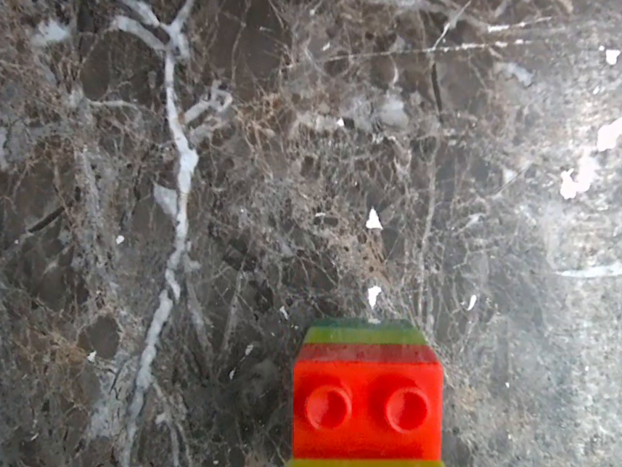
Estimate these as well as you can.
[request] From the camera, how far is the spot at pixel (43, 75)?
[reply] Estimated at 21.2 centimetres.
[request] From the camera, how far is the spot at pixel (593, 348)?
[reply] Estimated at 18.7 centimetres.
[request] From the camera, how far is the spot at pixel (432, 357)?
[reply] Estimated at 10.2 centimetres.
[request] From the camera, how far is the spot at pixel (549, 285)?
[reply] Estimated at 19.0 centimetres.
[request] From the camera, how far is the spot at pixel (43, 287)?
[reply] Estimated at 20.9 centimetres.
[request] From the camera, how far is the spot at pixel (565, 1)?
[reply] Estimated at 19.4 centimetres.
